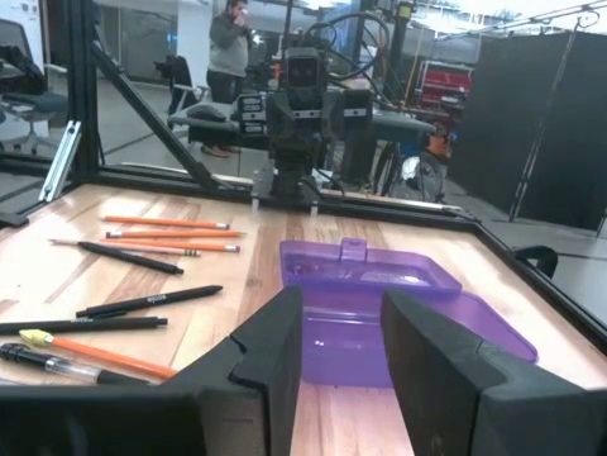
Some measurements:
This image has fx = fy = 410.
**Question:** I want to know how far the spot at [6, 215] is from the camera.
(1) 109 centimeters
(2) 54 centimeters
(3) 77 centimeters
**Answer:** 2

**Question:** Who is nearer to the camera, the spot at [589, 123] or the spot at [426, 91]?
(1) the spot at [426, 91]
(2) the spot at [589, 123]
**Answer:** 2

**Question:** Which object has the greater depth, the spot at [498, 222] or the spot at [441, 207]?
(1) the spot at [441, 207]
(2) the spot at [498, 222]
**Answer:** 2

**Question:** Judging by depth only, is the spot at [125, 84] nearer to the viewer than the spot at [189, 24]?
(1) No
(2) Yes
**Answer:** 2

